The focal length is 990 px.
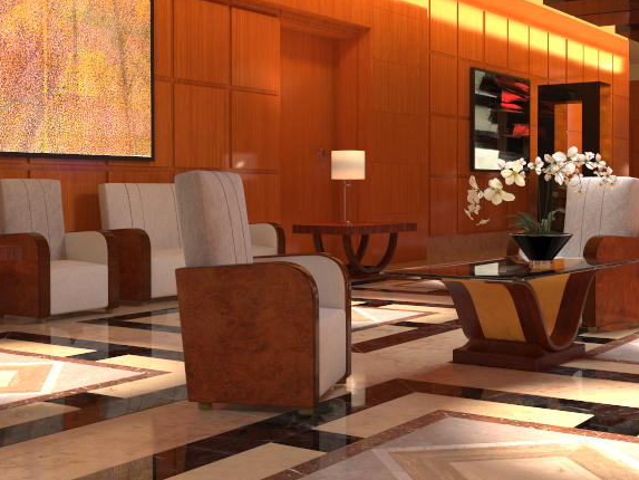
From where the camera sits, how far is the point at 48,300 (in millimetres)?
6584

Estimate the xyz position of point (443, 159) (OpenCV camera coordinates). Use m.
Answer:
(1.64, -1.07, 13.08)

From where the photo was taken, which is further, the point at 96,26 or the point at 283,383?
the point at 96,26

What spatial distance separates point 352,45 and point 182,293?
789 cm

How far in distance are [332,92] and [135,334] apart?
19.9 ft

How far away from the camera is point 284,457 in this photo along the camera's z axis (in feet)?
10.8

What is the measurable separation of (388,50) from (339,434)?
336 inches

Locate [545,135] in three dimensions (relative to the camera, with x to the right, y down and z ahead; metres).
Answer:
(3.50, -1.61, 15.18)

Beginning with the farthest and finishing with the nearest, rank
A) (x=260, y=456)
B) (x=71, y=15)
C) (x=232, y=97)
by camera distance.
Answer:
1. (x=232, y=97)
2. (x=71, y=15)
3. (x=260, y=456)

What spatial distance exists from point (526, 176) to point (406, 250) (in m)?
4.21

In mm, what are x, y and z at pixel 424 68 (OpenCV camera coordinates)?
(1311, -2142, 12285)

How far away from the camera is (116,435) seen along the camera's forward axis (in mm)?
3588

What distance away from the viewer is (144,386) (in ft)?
14.7

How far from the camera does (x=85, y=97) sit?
7903mm

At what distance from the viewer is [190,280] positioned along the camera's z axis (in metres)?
3.92

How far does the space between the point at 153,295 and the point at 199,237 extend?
3.70 m

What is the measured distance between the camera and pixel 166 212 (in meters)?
8.30

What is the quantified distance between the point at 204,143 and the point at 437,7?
197 inches

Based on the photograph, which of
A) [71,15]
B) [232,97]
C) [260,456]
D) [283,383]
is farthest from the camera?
[232,97]

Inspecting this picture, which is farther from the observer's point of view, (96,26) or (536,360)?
(96,26)

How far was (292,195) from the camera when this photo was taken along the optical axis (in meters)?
11.0

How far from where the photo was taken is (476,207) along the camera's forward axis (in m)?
5.38
